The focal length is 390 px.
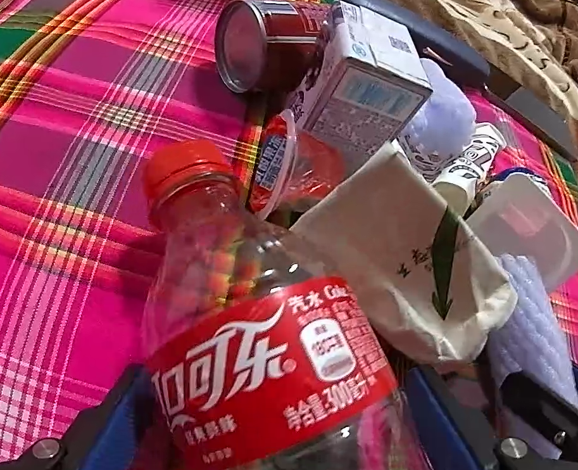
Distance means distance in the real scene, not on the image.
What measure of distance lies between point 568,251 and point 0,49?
0.32 meters

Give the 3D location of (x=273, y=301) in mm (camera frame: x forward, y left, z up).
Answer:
(88, 4, -15)

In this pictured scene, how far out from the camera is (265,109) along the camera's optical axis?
0.20 meters

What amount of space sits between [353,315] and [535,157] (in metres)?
0.30

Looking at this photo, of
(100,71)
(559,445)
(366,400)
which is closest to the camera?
(366,400)

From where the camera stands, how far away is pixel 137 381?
9.7 cm

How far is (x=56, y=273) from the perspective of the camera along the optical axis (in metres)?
0.12

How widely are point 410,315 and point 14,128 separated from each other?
0.589ft

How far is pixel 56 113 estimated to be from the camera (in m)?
0.15

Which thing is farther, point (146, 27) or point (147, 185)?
point (146, 27)

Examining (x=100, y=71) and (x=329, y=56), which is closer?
(x=329, y=56)

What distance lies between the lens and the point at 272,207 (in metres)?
0.14

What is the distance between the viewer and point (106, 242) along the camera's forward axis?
0.13 m

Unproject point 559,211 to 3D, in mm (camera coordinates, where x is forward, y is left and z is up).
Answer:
(149, -125, 13)

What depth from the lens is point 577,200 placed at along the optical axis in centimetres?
29.7

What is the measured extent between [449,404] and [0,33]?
11.21 inches

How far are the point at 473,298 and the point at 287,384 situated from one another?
0.08 meters

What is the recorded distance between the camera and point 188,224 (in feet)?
0.36

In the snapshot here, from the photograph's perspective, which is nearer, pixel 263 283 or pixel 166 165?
pixel 263 283

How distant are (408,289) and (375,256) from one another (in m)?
0.02

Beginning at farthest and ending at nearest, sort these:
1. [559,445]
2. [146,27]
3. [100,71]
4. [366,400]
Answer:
[146,27] → [100,71] → [559,445] → [366,400]

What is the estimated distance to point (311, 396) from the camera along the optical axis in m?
0.08

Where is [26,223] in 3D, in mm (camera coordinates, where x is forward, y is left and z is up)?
(122, 98, 6)
